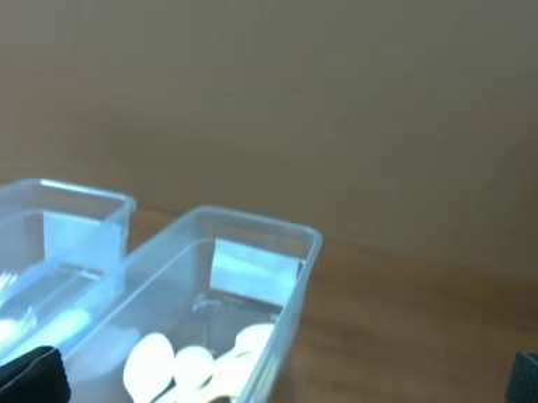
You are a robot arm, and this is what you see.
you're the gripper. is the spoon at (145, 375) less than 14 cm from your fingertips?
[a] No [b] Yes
a

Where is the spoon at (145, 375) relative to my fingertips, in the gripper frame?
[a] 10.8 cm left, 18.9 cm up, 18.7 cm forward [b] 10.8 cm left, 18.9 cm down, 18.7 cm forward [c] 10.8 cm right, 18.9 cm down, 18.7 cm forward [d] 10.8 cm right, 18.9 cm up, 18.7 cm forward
b

